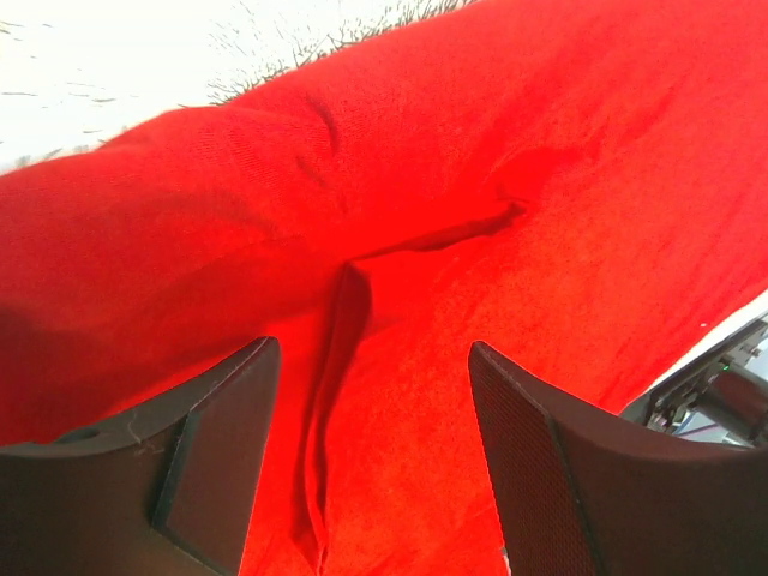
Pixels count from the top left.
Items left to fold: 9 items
Operator: Depth estimate for the red cloth at pixel <396, 276>, please.
Robot: 17.8 centimetres
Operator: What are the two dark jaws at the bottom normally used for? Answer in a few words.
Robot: gripping and holding objects
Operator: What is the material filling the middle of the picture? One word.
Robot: Cloth
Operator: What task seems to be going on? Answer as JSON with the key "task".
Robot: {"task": "handling a red cloth with a gripper"}
Operator: Please report the left/right offset of the red cloth at pixel <396, 276> from the gripper.
Robot: right by 0.9 centimetres
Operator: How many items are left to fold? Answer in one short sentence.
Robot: There are 9 items left to fold.
